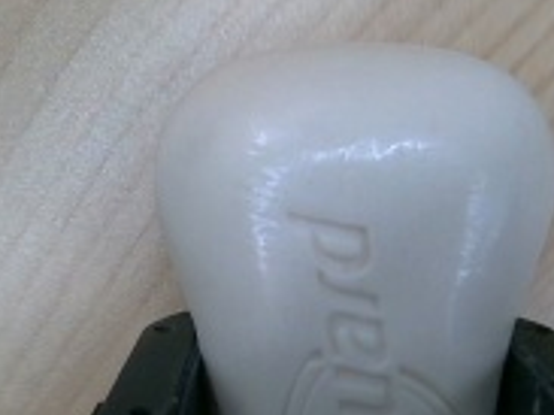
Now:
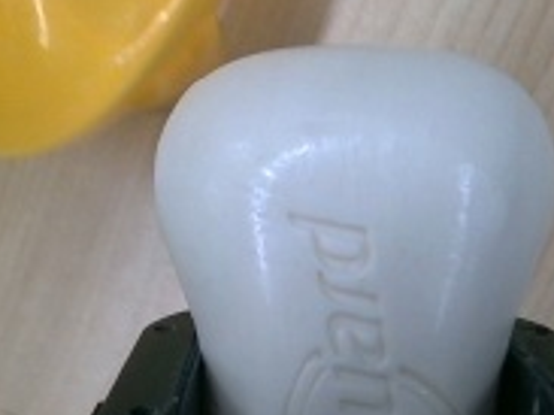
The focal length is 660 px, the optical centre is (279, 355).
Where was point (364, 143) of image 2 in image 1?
moved
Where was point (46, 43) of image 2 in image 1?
out of view
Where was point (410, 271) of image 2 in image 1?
moved
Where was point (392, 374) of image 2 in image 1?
moved
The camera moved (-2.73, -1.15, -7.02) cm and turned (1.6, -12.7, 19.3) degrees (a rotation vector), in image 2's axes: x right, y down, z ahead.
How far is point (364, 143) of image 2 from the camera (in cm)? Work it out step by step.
In image 1: it moved, so can't triangulate
Depth ≈ 6.4 cm
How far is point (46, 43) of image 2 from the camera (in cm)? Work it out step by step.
In image 1: out of view, so can't triangulate
Depth ≈ 16.7 cm
